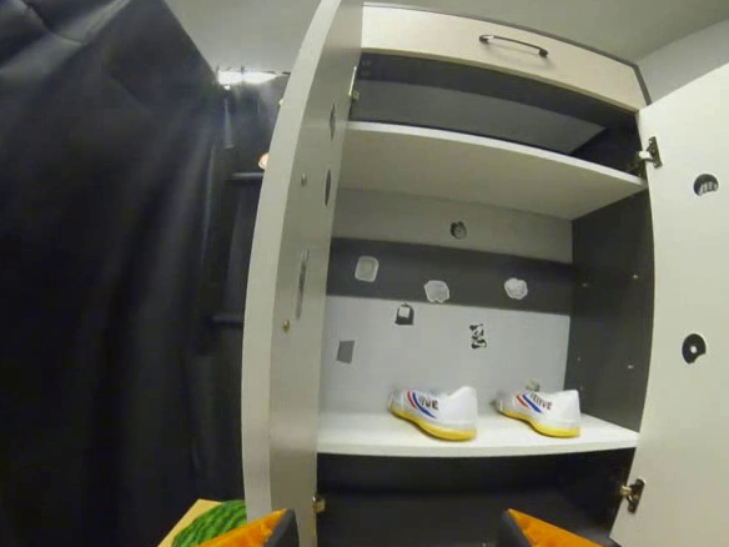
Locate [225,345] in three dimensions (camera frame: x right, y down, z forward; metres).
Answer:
(-0.356, 0.194, 0.953)

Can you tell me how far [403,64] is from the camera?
1.783 ft

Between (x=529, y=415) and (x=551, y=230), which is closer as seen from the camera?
(x=529, y=415)

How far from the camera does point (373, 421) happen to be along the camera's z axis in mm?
521

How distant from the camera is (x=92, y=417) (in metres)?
0.567

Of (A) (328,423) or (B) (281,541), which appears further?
(A) (328,423)

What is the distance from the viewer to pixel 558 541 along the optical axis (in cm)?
9.0

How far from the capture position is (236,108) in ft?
3.715

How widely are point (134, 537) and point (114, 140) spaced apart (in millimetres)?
946

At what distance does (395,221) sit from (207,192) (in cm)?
62.8

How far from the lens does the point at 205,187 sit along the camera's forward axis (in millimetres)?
1051

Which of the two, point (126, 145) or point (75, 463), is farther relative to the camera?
point (126, 145)

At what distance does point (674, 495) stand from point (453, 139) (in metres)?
0.588

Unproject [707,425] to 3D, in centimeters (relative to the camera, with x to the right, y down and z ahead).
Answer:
(38.3, 17.0, 29.1)

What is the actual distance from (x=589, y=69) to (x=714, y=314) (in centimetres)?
49.1

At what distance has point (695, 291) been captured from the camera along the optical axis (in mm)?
364

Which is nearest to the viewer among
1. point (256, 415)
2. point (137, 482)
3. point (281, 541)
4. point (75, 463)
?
point (281, 541)

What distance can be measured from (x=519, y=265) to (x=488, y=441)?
0.401 metres

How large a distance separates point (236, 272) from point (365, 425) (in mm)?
644

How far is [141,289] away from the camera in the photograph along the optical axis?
80.7cm

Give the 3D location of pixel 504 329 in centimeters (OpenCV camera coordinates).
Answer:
(25.6, 11.0, 68.8)

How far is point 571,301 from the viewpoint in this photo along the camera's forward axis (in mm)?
699

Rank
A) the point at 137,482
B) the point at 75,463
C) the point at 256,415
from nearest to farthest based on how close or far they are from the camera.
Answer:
the point at 256,415 < the point at 75,463 < the point at 137,482
